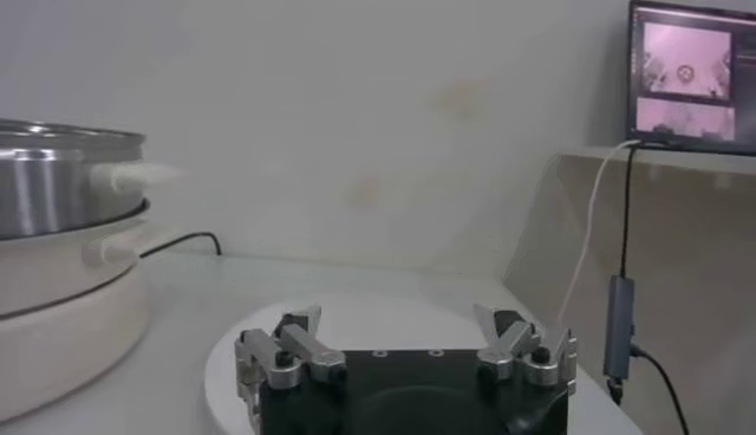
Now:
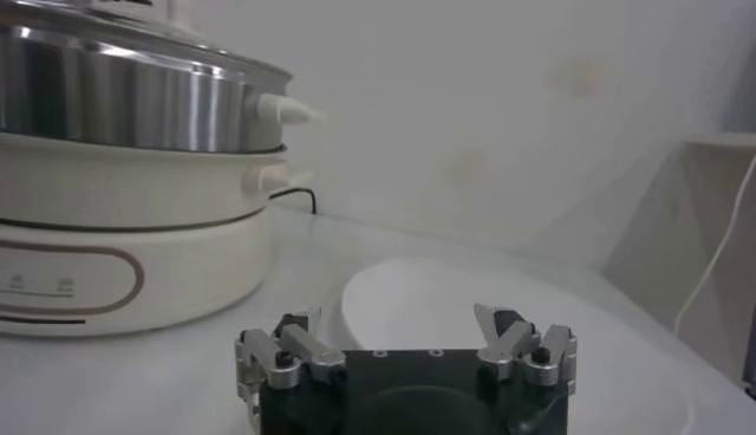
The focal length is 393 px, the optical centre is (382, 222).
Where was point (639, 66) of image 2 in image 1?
[510, 90]
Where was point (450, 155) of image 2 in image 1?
[348, 184]
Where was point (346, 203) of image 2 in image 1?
[252, 239]
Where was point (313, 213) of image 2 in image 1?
[217, 254]
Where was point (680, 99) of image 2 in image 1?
[549, 118]
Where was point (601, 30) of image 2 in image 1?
[473, 59]
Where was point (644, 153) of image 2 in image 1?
[525, 167]
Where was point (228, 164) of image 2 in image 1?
[66, 241]
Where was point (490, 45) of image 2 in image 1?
[373, 77]
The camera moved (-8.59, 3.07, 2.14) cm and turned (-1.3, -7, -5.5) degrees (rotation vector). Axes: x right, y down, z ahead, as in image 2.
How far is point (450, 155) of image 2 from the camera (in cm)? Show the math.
In image 1: (348, 184)
Lens distortion: small
Without the rotation = (348, 184) rotated by (1.3, 7, 5.5) degrees = (400, 174)
Shift in x = 400 − 450 = -50 px
Pixels from centre = 400 − 382 = 18 px
Depth = (focal length × move right − pixels from centre × move ahead) / shift = (393 × (-8.59) − 18 × 2.14) / (-50) = (-3375.87 − 38.52) / (-50) = -3414.39 / (-50) = 68.3 cm
